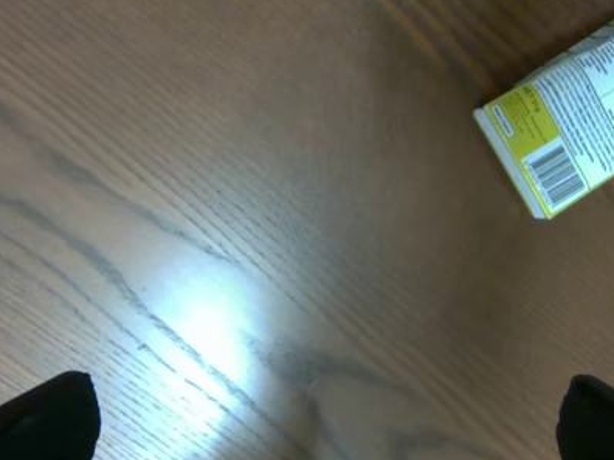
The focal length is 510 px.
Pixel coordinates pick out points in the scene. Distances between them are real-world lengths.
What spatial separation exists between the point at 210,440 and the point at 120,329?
0.099 metres

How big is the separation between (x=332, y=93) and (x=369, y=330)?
0.158 meters

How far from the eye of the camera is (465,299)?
1.096ft

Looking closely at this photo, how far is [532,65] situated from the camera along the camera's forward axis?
31.2cm

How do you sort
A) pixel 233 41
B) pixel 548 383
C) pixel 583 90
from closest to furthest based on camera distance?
1. pixel 583 90
2. pixel 233 41
3. pixel 548 383

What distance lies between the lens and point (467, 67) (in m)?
0.313

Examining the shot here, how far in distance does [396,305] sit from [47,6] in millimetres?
292

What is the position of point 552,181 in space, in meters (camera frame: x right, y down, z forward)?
(0.144, -0.028, 0.290)

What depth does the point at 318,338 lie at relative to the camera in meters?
0.340

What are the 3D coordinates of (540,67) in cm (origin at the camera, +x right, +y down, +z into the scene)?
(14.8, -10.3, 31.2)

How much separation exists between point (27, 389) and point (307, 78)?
283 mm

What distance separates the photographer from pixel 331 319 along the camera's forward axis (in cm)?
33.8

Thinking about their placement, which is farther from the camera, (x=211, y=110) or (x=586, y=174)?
(x=211, y=110)

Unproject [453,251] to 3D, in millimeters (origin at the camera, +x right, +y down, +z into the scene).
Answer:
(97, 14, 330)

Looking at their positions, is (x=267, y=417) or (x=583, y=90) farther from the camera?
(x=267, y=417)

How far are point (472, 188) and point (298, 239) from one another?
0.118 m

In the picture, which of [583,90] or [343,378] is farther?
[343,378]

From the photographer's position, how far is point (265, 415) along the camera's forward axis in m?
0.349

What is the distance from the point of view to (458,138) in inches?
12.58

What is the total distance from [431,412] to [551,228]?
0.149 m

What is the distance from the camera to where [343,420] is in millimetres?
348

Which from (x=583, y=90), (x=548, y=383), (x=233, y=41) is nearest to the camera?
(x=583, y=90)

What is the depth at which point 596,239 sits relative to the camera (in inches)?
12.85
